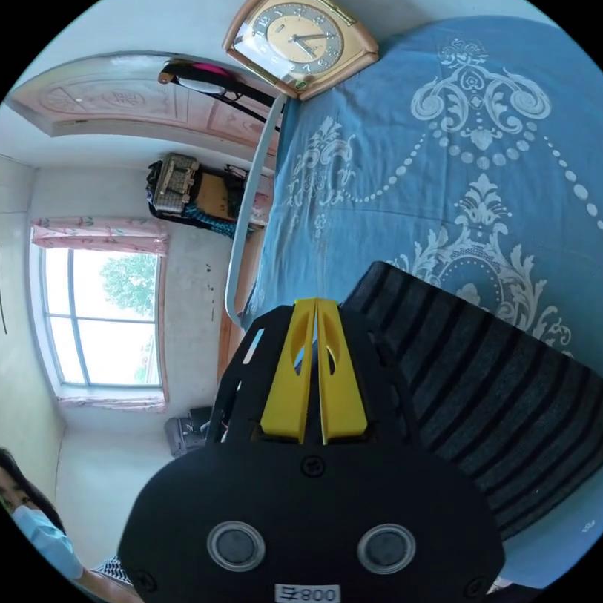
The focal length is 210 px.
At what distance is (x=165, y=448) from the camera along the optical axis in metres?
3.23

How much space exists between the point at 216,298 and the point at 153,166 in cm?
206.0

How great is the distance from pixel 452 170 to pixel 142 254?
3340 millimetres

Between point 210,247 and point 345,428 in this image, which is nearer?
point 345,428

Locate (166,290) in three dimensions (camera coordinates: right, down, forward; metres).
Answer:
(-1.964, -0.168, 2.693)

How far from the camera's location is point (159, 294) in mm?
2660

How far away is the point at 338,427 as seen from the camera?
0.06 meters

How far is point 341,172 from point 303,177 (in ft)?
0.55

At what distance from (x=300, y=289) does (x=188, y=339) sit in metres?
3.21

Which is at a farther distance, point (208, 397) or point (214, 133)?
point (208, 397)

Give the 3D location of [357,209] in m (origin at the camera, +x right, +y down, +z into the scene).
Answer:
(0.111, -0.185, 0.387)

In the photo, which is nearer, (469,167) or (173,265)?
(469,167)

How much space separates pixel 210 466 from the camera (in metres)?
0.04

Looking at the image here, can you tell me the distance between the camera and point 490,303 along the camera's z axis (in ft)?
0.62

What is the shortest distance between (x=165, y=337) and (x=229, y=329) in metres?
1.07

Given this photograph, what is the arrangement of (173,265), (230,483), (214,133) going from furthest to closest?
1. (173,265)
2. (214,133)
3. (230,483)

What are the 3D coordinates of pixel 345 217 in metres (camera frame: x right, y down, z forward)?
(0.091, -0.178, 0.416)

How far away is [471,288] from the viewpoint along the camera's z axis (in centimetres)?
21.3

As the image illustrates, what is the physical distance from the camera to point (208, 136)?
1350 mm

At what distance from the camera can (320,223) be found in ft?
1.59

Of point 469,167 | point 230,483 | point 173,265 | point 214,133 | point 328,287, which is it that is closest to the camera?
point 230,483

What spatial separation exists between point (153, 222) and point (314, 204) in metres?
2.74

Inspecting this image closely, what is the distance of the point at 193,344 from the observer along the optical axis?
3169mm
